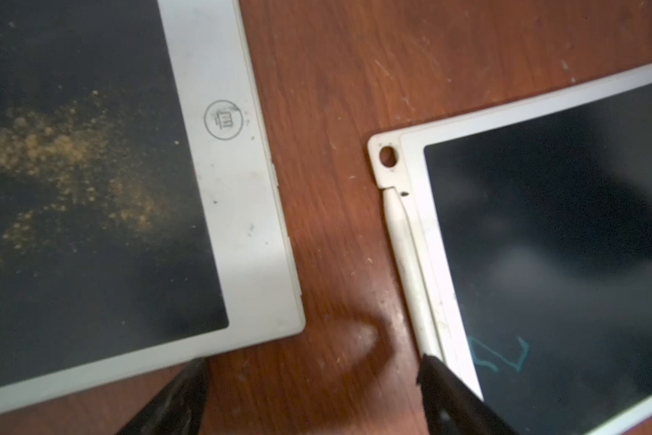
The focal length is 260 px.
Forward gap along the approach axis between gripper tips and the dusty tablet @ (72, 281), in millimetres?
7 mm
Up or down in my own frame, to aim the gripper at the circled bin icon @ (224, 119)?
up
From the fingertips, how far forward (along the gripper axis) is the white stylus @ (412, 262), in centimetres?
2.2 cm
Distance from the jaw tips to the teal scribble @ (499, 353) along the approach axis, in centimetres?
1.2 cm
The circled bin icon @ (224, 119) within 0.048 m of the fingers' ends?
no
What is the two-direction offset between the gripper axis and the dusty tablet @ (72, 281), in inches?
left 3.3 in / up 1.2 in
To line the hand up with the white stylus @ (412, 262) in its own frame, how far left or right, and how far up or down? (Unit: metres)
right 0.038 m / up 0.028 m
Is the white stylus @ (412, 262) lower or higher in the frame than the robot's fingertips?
higher
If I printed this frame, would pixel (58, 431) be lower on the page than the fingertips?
yes
